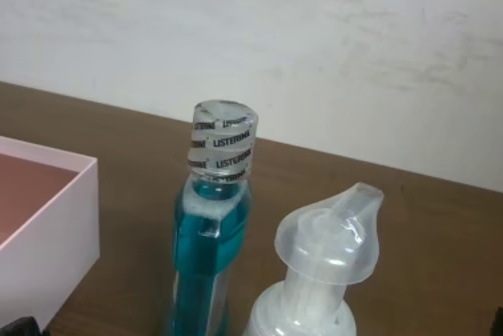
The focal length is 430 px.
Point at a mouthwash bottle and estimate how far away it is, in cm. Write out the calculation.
Location: (214, 198)
Edges: (175, 241), (237, 253)
Size in pixels = sqrt((237 - 175)^2 + (253 - 241)^2) = 63 px
Physical size ≈ 3.2 cm
Depth = focal length * physical size / size in pixels = 430 * 3.2 / 63 = 21.8 cm
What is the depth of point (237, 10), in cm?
55.1
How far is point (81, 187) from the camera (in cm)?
29.6
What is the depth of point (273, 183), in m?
0.52
